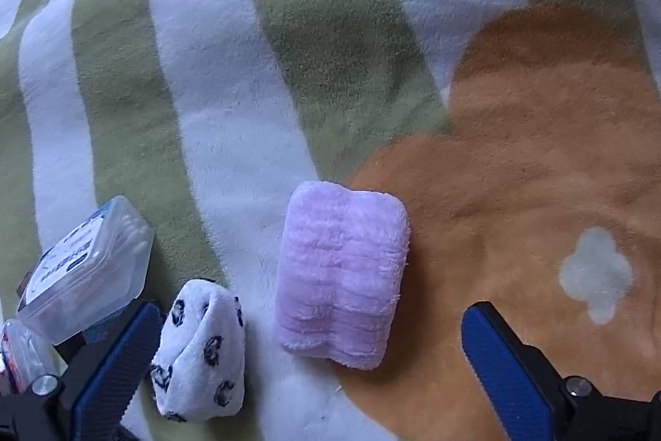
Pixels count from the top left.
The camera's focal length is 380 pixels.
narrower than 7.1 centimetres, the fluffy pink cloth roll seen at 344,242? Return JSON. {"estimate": true}
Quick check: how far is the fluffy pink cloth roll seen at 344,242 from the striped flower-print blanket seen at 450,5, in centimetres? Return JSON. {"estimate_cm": 12.7}
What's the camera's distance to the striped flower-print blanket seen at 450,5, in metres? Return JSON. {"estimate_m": 0.161}
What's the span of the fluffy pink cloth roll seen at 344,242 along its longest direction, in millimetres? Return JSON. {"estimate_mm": 72}
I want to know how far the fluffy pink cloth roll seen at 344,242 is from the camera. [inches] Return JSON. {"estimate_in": 5.7}
